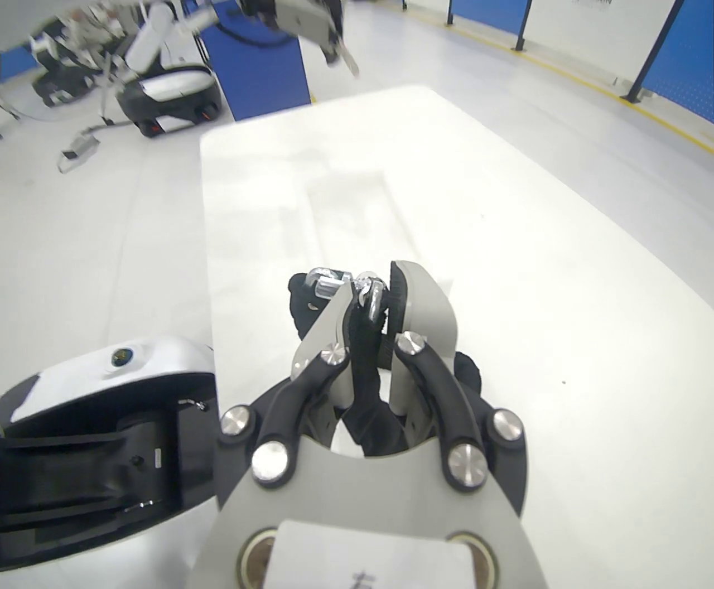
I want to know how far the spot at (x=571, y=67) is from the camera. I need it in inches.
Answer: 93.0 in
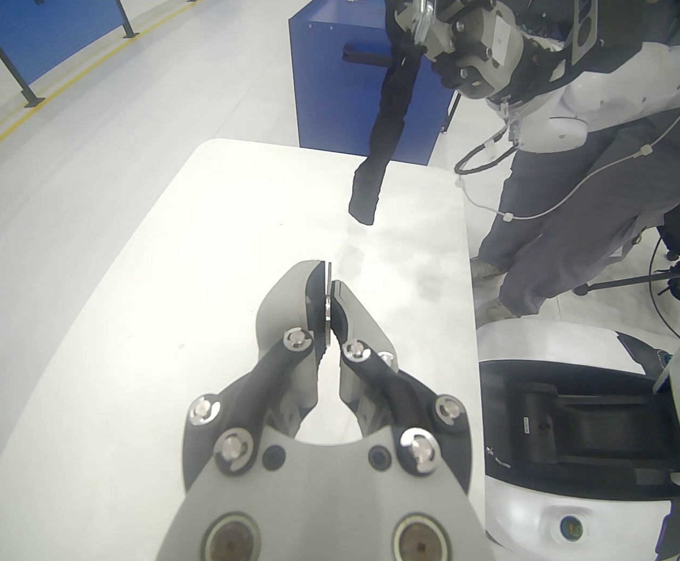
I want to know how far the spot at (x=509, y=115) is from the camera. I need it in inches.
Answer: 10.6 in
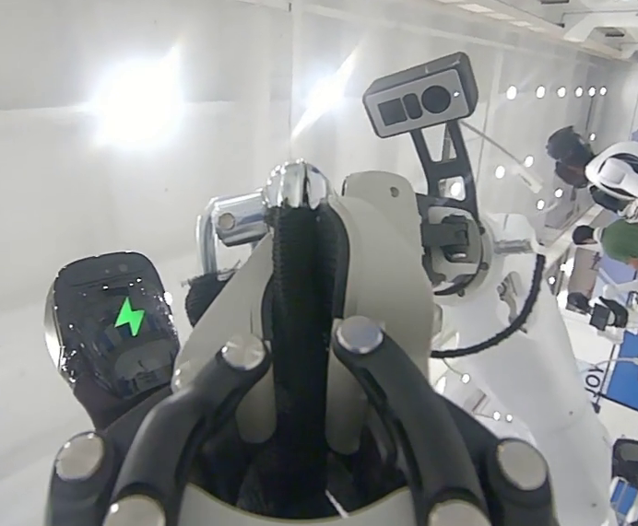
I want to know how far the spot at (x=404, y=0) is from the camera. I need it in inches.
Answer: 194.2 in
